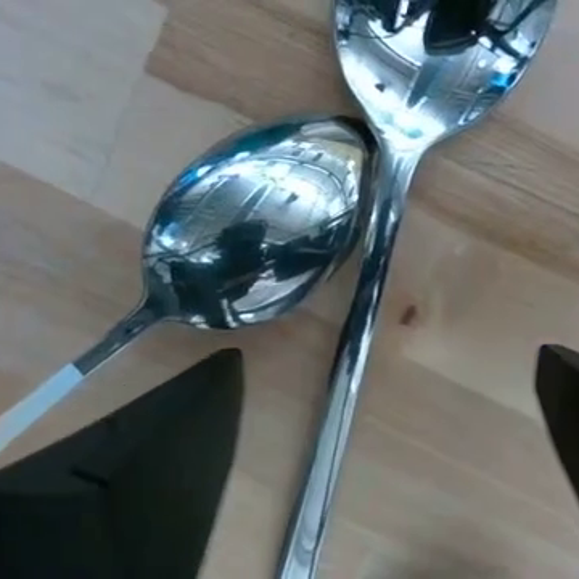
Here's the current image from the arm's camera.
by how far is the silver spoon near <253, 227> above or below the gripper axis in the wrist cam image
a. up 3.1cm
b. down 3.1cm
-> a
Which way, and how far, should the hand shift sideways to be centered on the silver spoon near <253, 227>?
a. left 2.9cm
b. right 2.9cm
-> a
